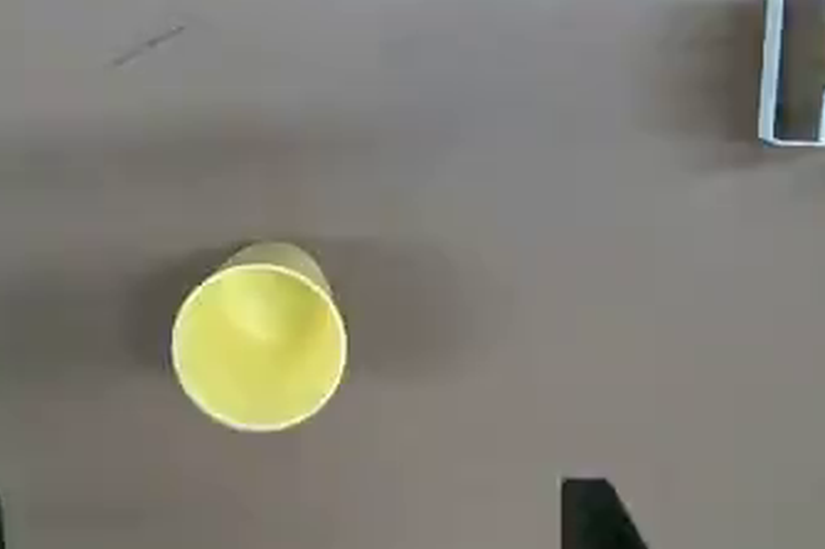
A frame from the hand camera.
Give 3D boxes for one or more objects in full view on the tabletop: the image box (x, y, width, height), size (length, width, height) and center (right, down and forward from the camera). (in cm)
yellow cup: [172, 241, 175, 190], [7.8, 7.3, 8.0], [-6.8, 2.0, 46.1] cm

